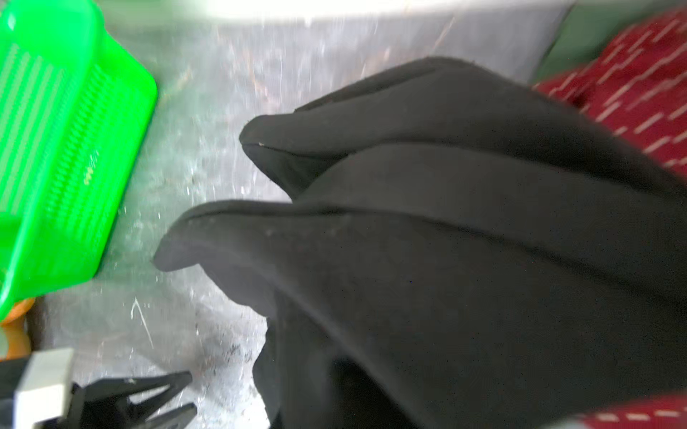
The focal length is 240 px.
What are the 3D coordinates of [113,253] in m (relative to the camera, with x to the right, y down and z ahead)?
(-0.313, 0.052, 0.347)

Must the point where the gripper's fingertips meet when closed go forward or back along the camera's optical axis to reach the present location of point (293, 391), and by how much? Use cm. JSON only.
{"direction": "back", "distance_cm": 3.4}

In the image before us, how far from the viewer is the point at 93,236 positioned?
1.072 ft

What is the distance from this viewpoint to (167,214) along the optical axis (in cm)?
32.1

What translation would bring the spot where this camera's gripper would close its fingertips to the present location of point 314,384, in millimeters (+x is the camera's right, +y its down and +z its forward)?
(-5, -11, -36)

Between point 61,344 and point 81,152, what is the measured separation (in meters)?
0.292

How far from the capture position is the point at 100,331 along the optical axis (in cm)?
34.0

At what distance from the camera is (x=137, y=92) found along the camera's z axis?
31.6cm

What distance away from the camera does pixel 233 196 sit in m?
0.290

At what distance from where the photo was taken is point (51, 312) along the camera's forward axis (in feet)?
1.248

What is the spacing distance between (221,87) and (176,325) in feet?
0.941

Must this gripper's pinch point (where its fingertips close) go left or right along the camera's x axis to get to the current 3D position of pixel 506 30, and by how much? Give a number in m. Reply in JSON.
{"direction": "right", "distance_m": 0.155}

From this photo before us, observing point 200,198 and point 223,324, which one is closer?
point 223,324

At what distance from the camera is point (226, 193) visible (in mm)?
294

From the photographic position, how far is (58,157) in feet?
0.848

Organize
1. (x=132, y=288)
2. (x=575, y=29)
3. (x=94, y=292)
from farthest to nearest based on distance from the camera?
(x=94, y=292) > (x=132, y=288) > (x=575, y=29)

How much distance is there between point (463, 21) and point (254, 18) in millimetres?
249

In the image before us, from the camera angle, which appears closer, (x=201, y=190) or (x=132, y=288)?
(x=201, y=190)

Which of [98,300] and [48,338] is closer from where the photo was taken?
[98,300]

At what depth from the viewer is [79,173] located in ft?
0.934

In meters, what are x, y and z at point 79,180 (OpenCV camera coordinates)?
(-0.300, -0.039, 0.287)

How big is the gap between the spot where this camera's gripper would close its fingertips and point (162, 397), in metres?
0.263

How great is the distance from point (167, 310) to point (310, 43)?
1.149 feet

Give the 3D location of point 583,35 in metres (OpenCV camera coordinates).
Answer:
(0.199, -0.131, 0.189)

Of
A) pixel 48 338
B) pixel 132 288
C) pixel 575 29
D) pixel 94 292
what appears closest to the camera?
pixel 575 29

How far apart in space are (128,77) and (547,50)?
0.447m

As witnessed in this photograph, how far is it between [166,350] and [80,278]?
0.541 feet
